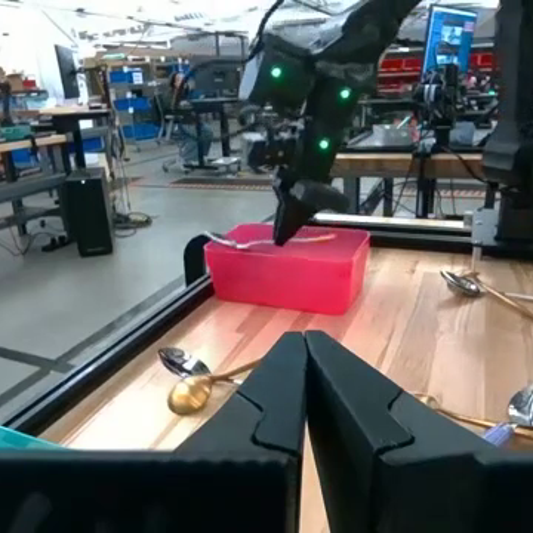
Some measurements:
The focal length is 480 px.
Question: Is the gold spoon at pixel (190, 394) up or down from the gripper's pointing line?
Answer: The gripper should go down.

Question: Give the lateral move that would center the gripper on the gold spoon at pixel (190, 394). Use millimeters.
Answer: 73 millimeters left.

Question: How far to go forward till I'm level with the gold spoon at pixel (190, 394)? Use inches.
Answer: Around 9.7 inches to go.

